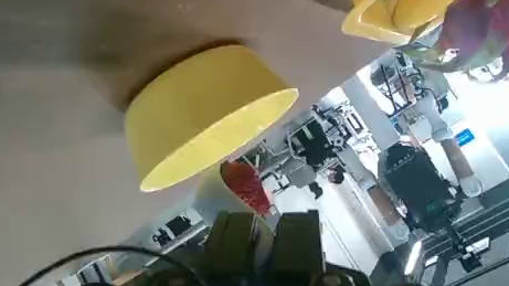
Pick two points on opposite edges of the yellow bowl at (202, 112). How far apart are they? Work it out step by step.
Physical size ≈ 9.7 cm
Edge pixels: (130, 152), (270, 70)
Size in the image = √((270 − 130)² + (152 − 70)²) = 162 px
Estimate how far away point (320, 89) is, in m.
0.613
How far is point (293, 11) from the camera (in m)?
0.287
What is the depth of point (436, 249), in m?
6.380
